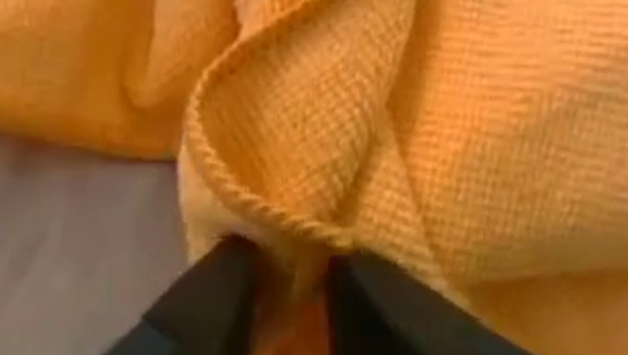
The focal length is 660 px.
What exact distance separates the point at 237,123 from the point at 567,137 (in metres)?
0.054

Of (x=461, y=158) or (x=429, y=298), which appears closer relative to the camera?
(x=429, y=298)

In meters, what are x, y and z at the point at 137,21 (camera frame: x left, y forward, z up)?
(0.035, 0.126, 0.031)

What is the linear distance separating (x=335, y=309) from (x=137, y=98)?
6.2cm

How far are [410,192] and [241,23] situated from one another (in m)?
0.041

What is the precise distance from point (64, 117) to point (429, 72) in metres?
0.070

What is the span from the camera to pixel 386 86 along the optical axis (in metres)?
0.113

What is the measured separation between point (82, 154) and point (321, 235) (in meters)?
0.063

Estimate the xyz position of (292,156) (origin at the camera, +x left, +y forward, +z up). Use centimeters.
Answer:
(0.4, 10.6, 0.3)

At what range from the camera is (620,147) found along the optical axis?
0.113 meters

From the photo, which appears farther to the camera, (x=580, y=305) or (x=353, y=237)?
(x=580, y=305)

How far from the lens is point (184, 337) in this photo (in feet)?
0.225

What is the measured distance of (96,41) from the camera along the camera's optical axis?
0.123 metres

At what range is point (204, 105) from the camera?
0.105 meters

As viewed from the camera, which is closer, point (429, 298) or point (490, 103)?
point (429, 298)

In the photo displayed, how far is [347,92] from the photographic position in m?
0.109

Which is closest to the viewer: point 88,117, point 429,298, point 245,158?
point 429,298

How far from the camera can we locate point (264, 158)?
10.6cm

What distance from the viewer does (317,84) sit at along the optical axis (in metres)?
0.108

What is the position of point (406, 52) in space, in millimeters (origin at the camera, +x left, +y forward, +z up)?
(-16, 118, 22)

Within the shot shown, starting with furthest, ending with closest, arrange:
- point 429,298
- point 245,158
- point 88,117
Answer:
1. point 88,117
2. point 245,158
3. point 429,298

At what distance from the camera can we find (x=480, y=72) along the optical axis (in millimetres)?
116

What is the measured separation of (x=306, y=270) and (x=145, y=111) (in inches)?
1.94
